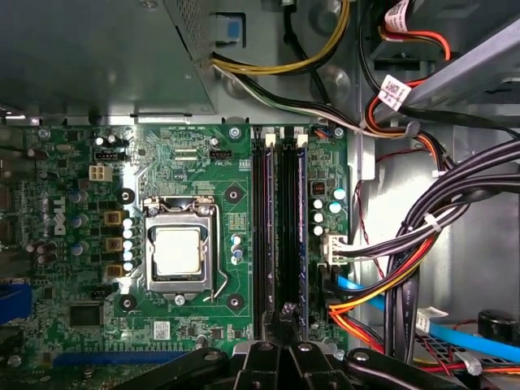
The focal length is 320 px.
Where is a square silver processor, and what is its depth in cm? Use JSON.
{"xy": [177, 244], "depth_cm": 21.9}
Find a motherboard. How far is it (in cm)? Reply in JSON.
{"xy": [152, 239], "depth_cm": 21.9}
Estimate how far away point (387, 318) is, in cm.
18.2
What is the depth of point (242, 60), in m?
0.23
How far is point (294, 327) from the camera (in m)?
0.14
